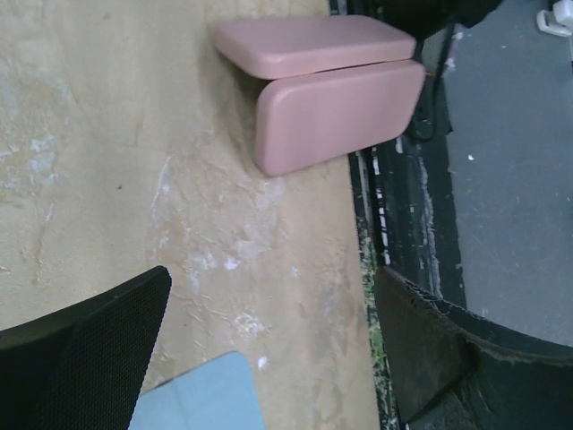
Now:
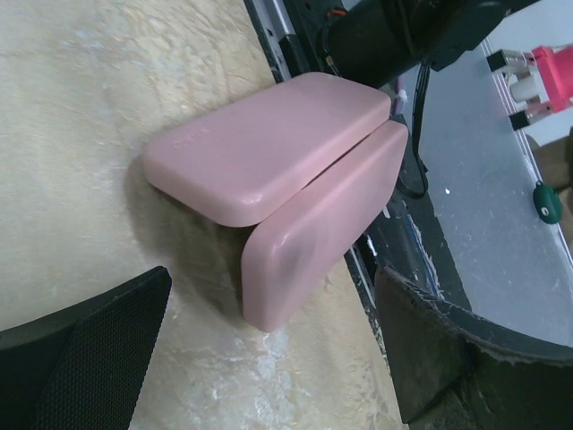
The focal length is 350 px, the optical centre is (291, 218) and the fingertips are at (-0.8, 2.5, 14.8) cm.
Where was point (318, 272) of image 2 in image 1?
[315, 148]
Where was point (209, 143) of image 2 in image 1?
[258, 29]
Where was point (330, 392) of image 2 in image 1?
[305, 247]
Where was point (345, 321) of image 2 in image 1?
[333, 206]
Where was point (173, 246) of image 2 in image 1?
[221, 97]
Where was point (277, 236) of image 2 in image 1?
[284, 88]
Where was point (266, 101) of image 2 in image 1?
[314, 21]
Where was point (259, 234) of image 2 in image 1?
[270, 86]
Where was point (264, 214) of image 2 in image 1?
[280, 74]
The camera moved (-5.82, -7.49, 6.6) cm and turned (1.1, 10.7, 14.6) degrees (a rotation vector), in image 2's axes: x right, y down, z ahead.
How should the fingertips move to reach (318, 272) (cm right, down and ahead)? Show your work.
Match in image 1: (315, 148)
Lens distortion: small
Corrected for the turn = (315, 148) rotated by (-1.1, -10.7, -14.6) degrees = (232, 159)
Parallax in y = 159 - 272 = -113 px
Pixels from centre = 159 - 218 = -59 px
Depth = (focal length * move down - pixels from centre * move ahead) / parallax = (350 * (-7.49) - (-59) * 6.6) / (-113) = (-2621.5 - (-389.4)) / (-113) = -2232.1 / (-113) = 19.8 cm
Right of the camera = (x - centre x) * depth / focal length = (318 - 291) * 19.8 / 350 = 1.5 cm
Down from the camera = (y - centre y) * depth / focal length = (272 - 218) * 19.8 / 350 = 3.1 cm
Offset = (right, down, depth) - fingertips = (1.5, 3.1, 19.8) - (-0.8, 2.5, 14.8) = (2.3, 0.6, 5.0) cm
Between the fingers? no
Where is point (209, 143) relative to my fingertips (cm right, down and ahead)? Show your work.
Match in image 1: (258, 29)
Lens distortion: small
Corrected for the turn = (258, 29) rotated by (-1.1, -10.7, -14.6) degrees = (143, 52)
Parallax in y = 52 - 143 = -91 px
Pixels from centre = 52 - 218 = -166 px
Depth = (focal length * move down - pixels from centre * move ahead) / parallax = (350 * (-7.49) - (-166) * 6.6) / (-91) = (-2621.5 - (-1095.6)) / (-91) = -1525.9 / (-91) = 16.8 cm
Right of the camera = (x - centre x) * depth / focal length = (209 - 291) * 16.8 / 350 = -3.9 cm
Down from the camera = (y - centre y) * depth / focal length = (143 - 218) * 16.8 / 350 = -3.6 cm
Offset = (right, down, depth) - fingertips = (-3.9, -3.6, 16.8) - (-0.8, 2.5, 14.8) = (-3.1, -6.1, 2.0) cm
Between the fingers? no
